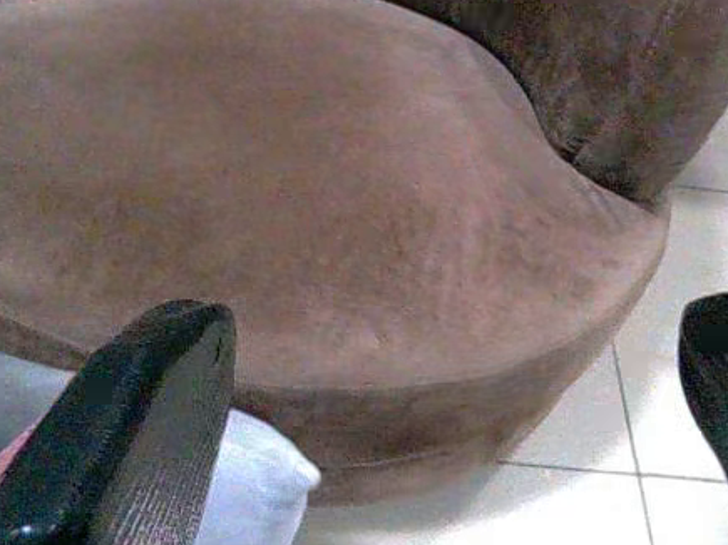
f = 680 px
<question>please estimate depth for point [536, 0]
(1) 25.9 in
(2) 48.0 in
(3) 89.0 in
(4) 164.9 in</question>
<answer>(1)</answer>
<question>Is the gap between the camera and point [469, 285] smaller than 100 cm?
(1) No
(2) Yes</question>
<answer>(2)</answer>
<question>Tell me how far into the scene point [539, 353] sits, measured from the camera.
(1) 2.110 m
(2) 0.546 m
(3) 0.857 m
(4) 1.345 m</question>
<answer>(2)</answer>
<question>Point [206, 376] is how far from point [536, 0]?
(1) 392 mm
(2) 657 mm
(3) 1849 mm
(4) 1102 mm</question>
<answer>(2)</answer>
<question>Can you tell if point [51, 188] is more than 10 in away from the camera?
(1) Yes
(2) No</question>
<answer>(1)</answer>
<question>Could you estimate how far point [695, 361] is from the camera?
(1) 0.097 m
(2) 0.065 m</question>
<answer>(1)</answer>
